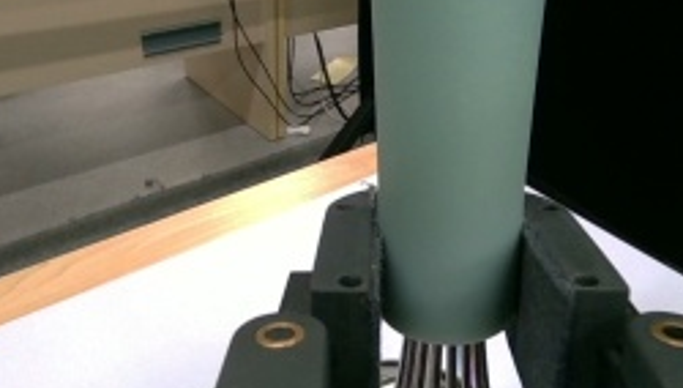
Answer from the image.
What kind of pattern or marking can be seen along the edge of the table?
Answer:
Light wood grain
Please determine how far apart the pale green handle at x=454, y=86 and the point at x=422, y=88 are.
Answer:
Roughly 0.4 cm
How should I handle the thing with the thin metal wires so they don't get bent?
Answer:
Hold it by the smooth green part and avoid pressing on the wires.
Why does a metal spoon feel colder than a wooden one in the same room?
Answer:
Metal conducts heat away faster
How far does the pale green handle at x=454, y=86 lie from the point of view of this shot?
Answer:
Roughly 7.8 cm
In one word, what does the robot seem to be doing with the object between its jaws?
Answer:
Gripping
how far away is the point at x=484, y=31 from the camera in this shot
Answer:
Roughly 7.5 cm
